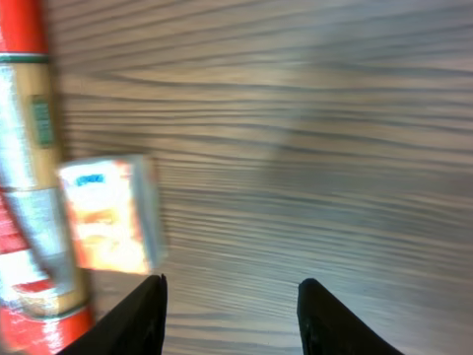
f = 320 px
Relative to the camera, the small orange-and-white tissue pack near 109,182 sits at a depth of 18.7 cm.
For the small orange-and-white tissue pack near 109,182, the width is 5.5 cm.
